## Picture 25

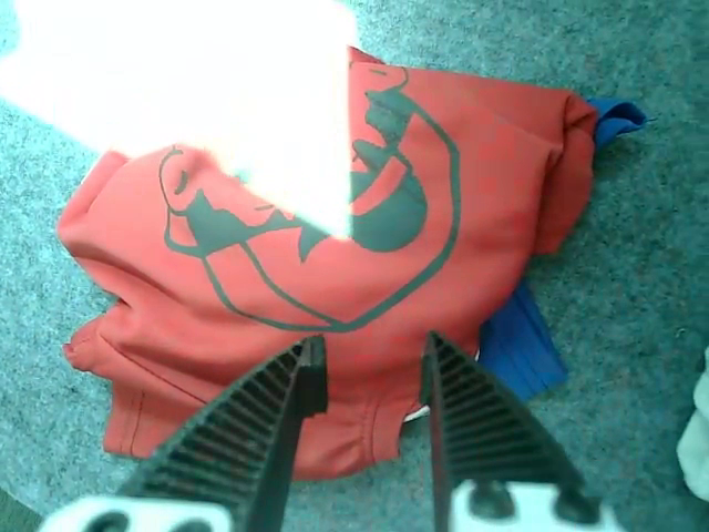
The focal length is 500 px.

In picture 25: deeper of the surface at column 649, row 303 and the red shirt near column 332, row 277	surface at column 649, row 303
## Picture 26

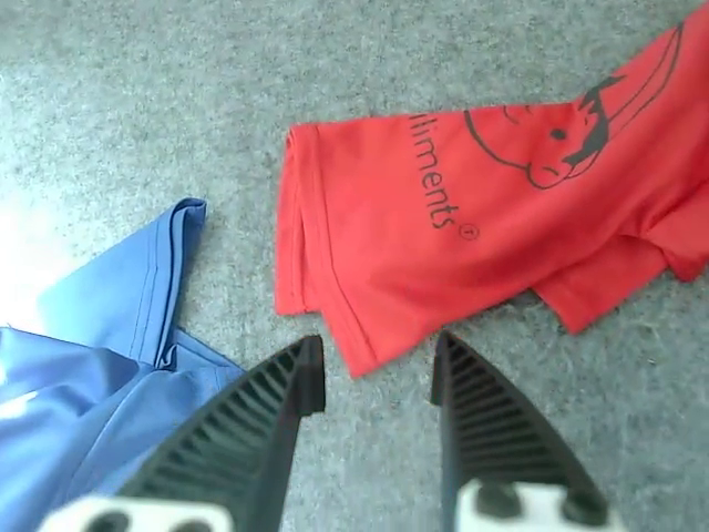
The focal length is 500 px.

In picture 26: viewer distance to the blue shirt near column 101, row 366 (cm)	28
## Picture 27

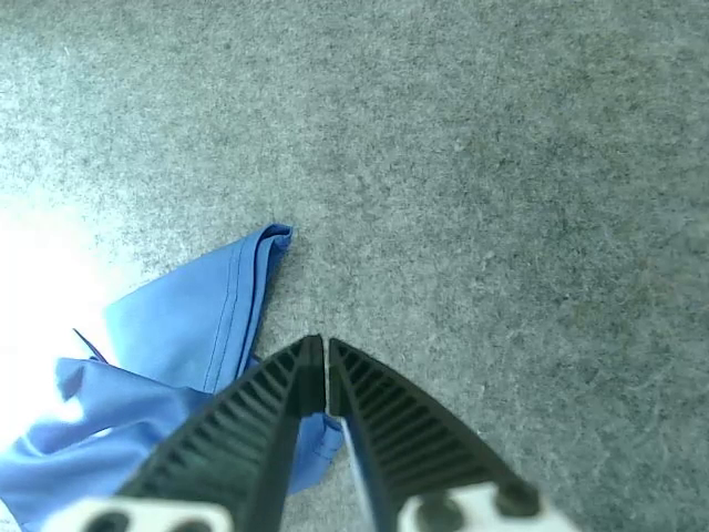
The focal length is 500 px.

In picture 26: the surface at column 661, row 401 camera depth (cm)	27
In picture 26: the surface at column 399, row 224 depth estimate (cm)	30
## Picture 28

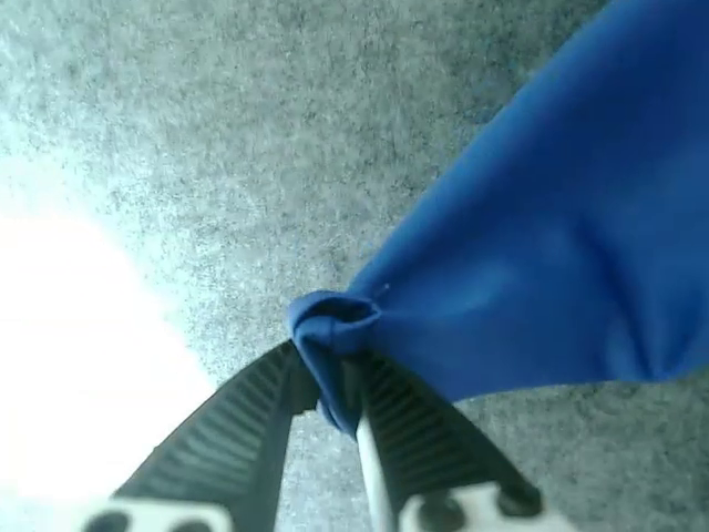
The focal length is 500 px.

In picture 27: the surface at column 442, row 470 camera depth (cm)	9
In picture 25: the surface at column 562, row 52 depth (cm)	24
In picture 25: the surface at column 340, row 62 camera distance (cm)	22
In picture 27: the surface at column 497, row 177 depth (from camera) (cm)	30
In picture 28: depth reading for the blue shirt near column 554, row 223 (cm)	17
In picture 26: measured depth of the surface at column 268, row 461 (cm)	9
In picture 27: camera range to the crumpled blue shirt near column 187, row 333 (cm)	31
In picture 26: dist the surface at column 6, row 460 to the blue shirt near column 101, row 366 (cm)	7
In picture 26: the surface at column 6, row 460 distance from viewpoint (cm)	26
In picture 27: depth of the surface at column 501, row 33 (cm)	31
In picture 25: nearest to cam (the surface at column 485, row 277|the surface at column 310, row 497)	surface at column 485, row 277
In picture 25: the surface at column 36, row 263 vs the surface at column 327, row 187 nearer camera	surface at column 327, row 187
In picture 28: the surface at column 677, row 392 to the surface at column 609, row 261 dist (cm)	7
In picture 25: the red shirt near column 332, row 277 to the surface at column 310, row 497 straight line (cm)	14
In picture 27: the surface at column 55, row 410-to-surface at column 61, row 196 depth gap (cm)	8
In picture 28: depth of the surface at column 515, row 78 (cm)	18
